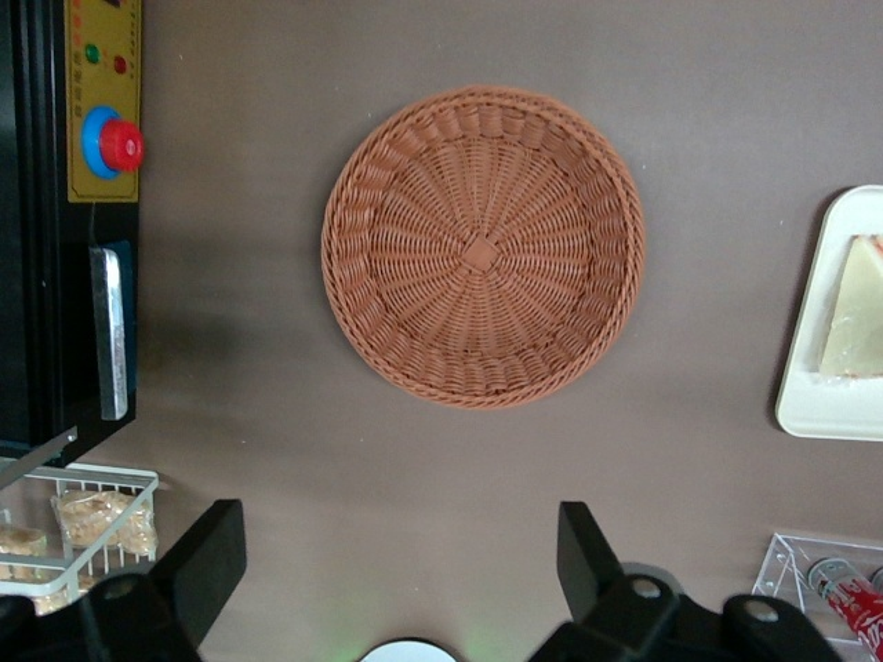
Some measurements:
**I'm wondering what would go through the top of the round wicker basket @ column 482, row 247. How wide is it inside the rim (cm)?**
Roughly 27.4 cm.

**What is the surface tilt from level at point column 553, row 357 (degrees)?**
Roughly 59 degrees.

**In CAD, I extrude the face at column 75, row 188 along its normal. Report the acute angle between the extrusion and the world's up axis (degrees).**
Roughly 87 degrees.

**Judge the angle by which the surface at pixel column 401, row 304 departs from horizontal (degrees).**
Roughly 3 degrees.

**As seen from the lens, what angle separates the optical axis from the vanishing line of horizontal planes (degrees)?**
Roughly 74 degrees.

